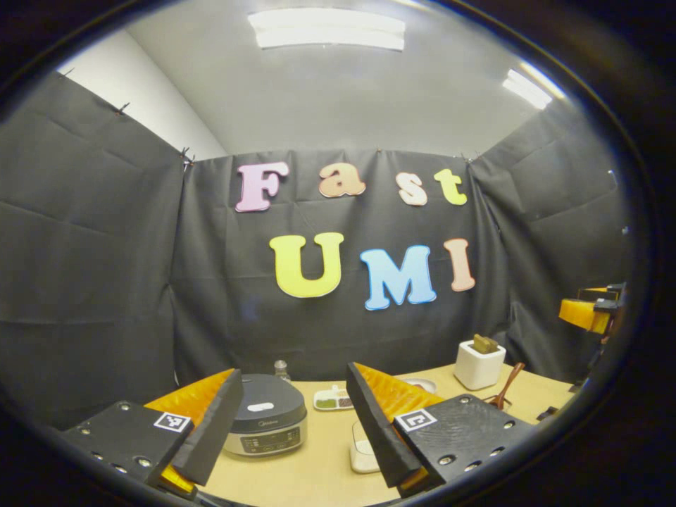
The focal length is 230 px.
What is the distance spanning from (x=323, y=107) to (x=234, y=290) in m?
2.627

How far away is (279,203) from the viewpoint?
3.691ft

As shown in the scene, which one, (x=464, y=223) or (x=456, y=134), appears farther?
(x=456, y=134)

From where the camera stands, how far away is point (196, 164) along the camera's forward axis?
118.0 cm

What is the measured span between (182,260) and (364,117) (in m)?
2.783

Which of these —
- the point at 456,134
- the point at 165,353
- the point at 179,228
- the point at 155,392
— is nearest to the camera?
the point at 155,392

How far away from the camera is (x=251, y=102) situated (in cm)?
202.8

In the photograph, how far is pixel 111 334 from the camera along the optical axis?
48.4 cm

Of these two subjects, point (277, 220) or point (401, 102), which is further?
point (401, 102)

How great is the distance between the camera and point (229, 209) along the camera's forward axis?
3.562 feet

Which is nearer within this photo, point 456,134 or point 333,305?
point 333,305

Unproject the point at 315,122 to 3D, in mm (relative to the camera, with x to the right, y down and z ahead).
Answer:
(-207, -1986, 2545)

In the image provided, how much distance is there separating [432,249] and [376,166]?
0.639 m

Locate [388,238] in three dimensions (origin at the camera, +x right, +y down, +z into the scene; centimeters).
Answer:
(25.7, -8.6, 111.8)

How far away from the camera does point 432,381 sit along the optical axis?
672mm

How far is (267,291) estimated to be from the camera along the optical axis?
3.203 ft

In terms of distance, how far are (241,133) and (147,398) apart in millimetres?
3545

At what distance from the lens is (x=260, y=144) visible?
2.952m

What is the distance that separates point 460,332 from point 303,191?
3.954ft

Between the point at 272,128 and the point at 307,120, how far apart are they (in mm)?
525

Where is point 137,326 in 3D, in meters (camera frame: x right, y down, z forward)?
(-0.858, 0.375, 0.645)

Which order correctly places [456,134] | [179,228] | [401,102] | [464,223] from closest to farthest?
[179,228] < [464,223] < [401,102] < [456,134]

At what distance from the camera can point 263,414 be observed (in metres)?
0.318
